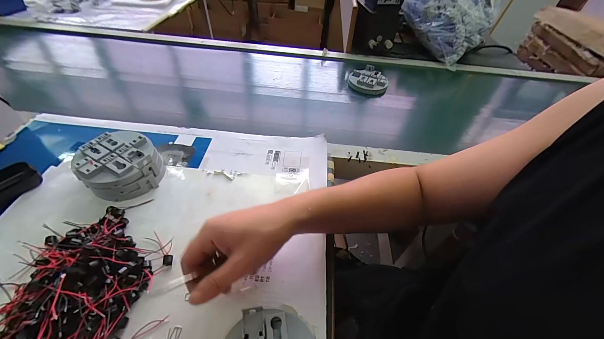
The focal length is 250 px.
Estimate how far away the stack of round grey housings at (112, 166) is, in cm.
39.2
